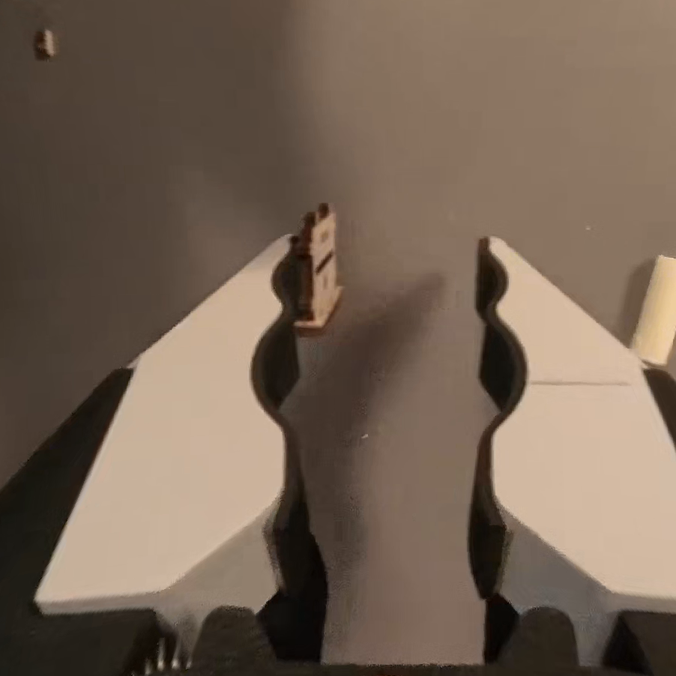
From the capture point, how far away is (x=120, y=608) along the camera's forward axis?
67mm

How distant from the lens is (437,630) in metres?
0.19

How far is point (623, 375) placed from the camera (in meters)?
0.09

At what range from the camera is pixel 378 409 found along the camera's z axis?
0.584 feet

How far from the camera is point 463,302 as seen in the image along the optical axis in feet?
0.54

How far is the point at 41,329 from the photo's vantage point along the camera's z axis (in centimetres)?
19.6

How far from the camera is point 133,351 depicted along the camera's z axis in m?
0.19

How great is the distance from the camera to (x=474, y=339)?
0.549 feet

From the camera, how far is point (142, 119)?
0.573ft

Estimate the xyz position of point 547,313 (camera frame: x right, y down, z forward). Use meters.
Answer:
(0.037, -0.004, 0.103)

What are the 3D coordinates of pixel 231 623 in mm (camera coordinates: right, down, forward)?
(-10, 28, 63)

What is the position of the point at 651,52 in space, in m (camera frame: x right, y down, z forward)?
(0.080, -0.072, 0.141)
